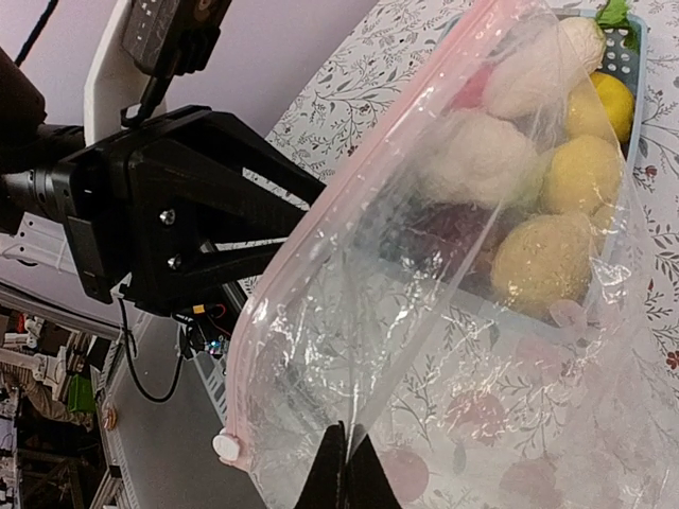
**Question:** Give me the depth of the spot at (57, 44). A rough figure will do.
**Answer:** about 15 inches

**Question:** For this image, determine the depth of the spot at (93, 419). A rough figure will do.
**Answer:** about 95 inches

**Question:** Find the distance between the spot at (171, 483) and the camera. A rough figure will do.
**Answer:** about 18 inches

**Question:** I want to know how far the spot at (528, 323) is from the camera. A rough figure will do.
**Answer:** about 9 inches

**Question:** How far is the spot at (231, 95) from me, looking through this camera? A rough figure will do.
**Answer:** about 24 inches

**Question:** depth of the spot at (52, 369)
A rough figure will do.
**Answer:** about 37 inches

